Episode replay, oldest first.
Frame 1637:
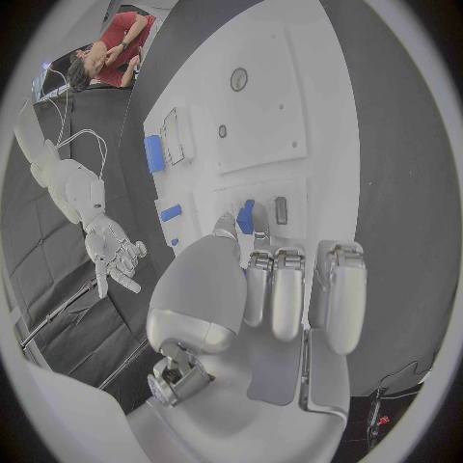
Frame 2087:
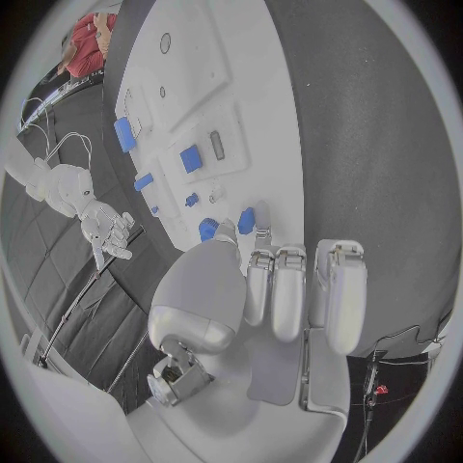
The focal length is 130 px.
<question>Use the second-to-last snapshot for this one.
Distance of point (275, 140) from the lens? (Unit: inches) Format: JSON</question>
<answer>{"estimate_in": 4.3}</answer>
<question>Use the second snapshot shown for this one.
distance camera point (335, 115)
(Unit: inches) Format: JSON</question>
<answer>{"estimate_in": 2.6}</answer>
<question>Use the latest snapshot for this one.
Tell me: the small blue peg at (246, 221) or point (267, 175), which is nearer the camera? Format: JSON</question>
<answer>{"estimate": "point (267, 175)"}</answer>
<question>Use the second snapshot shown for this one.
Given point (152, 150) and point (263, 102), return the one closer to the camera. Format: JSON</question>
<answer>{"estimate": "point (263, 102)"}</answer>
